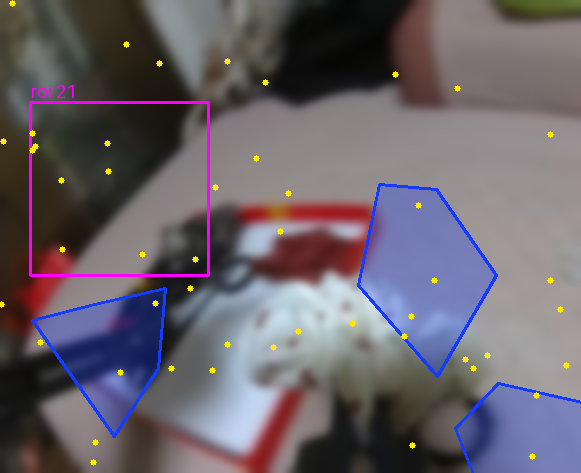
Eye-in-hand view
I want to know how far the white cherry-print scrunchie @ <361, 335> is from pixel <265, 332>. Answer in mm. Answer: 35
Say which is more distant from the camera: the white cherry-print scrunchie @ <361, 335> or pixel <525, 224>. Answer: pixel <525, 224>
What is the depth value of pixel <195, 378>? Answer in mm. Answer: 311
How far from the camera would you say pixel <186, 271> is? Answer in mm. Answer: 249
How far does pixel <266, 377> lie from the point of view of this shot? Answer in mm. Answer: 123
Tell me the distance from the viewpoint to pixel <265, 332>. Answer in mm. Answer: 129
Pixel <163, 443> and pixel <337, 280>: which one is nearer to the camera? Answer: pixel <337, 280>
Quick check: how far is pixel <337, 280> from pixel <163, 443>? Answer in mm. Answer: 246
